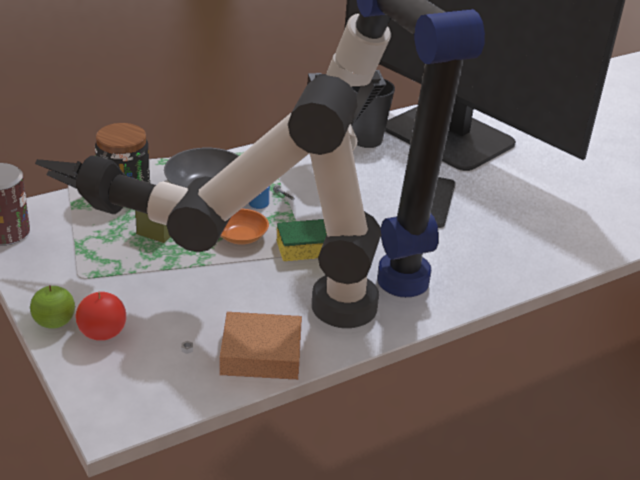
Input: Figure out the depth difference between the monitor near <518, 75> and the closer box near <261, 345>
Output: My estimate is 1.3ft.
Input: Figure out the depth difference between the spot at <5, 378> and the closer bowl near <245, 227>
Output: My estimate is 2.8ft.
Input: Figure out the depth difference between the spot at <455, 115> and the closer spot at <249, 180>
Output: My estimate is 1.9ft.
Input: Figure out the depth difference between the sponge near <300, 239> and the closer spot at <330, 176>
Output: My estimate is 0.8ft.
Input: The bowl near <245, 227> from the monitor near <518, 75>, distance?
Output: I get 1.8ft.
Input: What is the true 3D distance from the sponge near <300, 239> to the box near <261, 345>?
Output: About 0.8ft apart.
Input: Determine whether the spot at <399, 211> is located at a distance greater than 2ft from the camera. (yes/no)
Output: yes
